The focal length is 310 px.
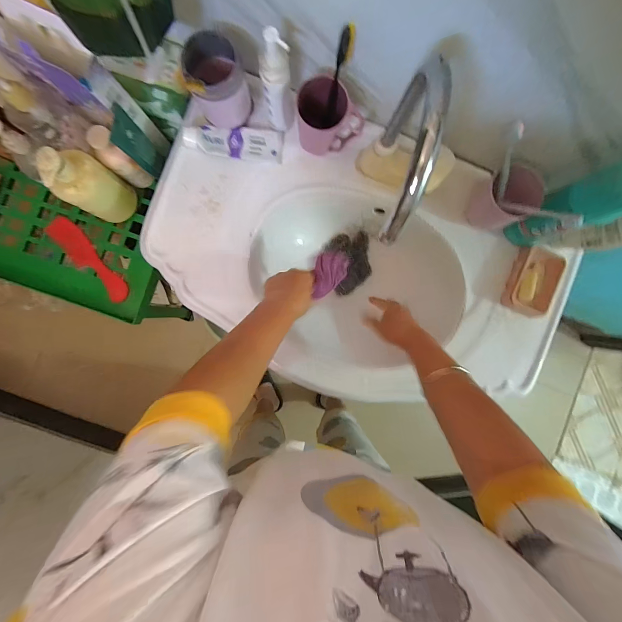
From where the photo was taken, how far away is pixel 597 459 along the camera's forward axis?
1.263 m

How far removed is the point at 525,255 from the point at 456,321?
0.554 feet

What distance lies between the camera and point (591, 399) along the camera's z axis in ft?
4.162

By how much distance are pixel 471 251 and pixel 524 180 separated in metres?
0.139

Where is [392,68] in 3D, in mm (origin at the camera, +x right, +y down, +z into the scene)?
(120, -358, 451)

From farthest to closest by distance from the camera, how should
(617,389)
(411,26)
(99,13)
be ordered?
(617,389)
(411,26)
(99,13)

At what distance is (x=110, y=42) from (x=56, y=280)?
1.531ft

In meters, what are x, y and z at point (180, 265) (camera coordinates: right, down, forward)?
(-0.231, -0.081, 0.542)

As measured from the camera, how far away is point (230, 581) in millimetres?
187

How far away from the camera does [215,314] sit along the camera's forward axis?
547 mm

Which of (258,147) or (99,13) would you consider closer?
(99,13)

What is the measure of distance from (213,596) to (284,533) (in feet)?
0.208

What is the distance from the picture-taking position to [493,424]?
354 millimetres

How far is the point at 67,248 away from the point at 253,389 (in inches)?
21.80

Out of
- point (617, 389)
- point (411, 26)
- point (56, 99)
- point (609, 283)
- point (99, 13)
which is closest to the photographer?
point (99, 13)

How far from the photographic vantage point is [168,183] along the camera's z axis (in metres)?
0.538

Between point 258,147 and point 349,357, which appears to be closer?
point 258,147

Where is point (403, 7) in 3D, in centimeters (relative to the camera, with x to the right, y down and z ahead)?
(12.4, -40.7, 40.9)

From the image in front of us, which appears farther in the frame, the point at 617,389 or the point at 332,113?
the point at 617,389

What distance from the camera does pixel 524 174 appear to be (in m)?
0.469

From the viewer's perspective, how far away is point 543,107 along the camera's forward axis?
396mm

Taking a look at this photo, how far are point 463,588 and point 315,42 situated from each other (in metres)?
0.615

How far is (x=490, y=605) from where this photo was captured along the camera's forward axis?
0.194 metres
